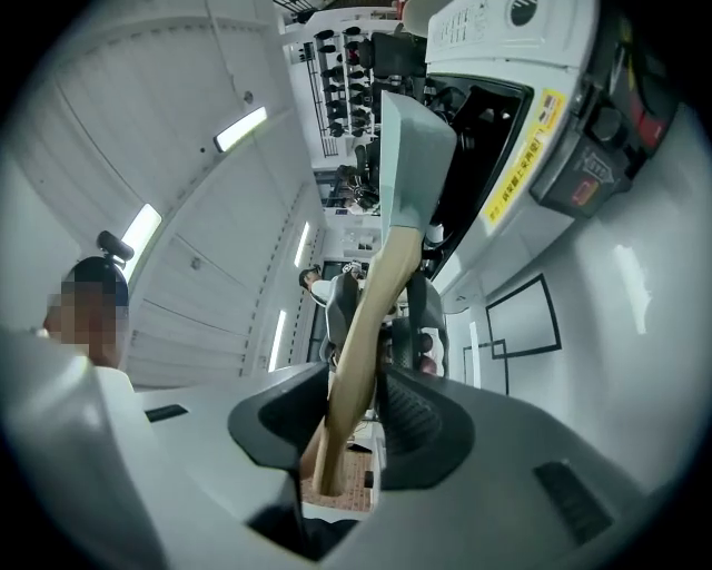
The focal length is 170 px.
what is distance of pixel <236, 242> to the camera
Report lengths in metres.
2.163m.
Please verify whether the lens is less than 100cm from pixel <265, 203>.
No.
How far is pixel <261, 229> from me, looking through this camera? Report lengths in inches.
107.4in.
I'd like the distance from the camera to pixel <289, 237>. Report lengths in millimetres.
3410mm.
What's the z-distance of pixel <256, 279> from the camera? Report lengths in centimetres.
274.4cm.
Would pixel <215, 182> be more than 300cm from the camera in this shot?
No.
